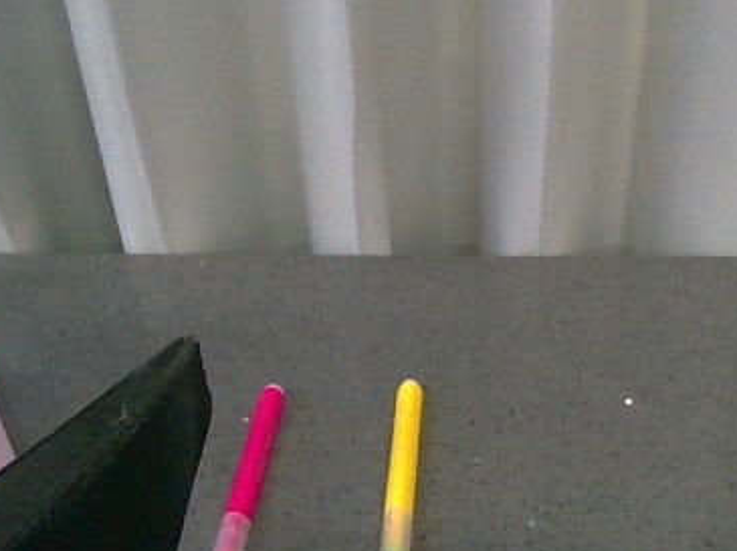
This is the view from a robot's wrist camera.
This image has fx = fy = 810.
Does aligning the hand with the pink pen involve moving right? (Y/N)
N
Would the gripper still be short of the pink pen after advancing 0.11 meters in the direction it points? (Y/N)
Y
